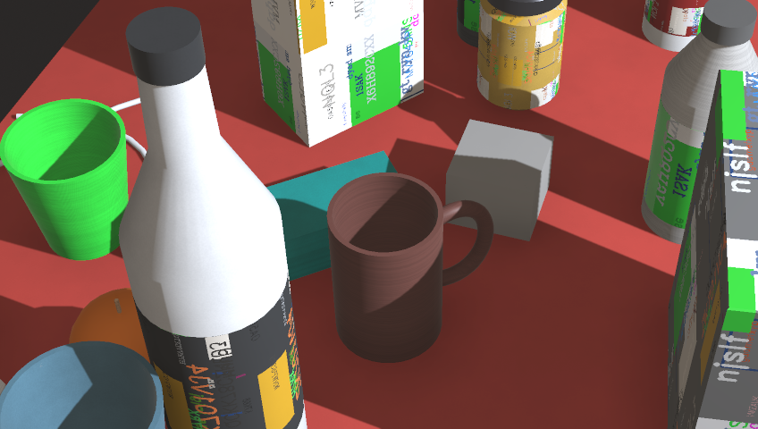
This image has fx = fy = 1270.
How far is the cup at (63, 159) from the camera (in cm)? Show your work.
True span ≈ 10.2 cm
Edge pixels: (61, 100), (67, 257)
Apparent span = √((67 − 61)² + (257 − 100)²) = 157 px
Depth = focal length × true span / apparent span = 1270 × 10.2 / 157 = 82.5 cm
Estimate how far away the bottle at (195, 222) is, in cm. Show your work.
True span ≈ 7.4 cm
Edge pixels: (119, 232), (280, 212)
Apparent span = √((280 − 119)² + (232 − 212)²) = 162 px
Depth = focal length × true span / apparent span = 1270 × 7.4 / 162 = 58.0 cm
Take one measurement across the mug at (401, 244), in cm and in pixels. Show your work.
True span ≈ 11.5 cm
Edge pixels: (358, 355), (426, 184)
Apparent span = √((426 − 358)² + (355 − 184)²) = 184 px
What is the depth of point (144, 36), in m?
0.507
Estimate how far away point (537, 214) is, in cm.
84.2
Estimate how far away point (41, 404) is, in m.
0.650
